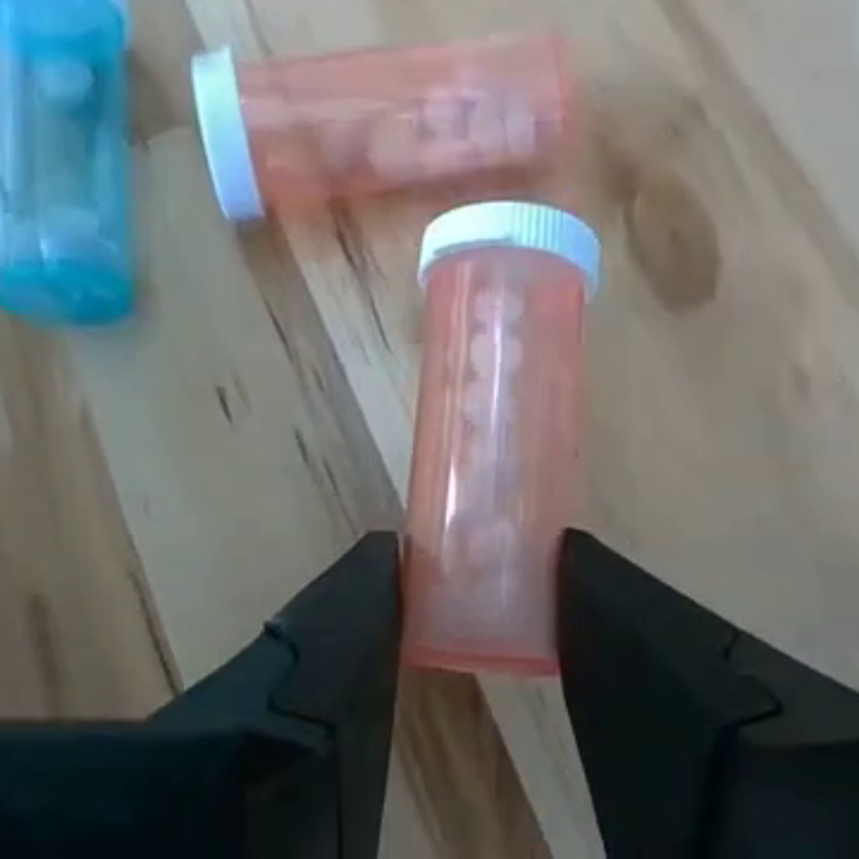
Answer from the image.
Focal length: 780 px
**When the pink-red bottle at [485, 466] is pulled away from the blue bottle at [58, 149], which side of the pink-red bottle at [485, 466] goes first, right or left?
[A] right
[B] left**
[A]

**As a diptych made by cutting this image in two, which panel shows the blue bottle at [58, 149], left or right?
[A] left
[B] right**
[A]

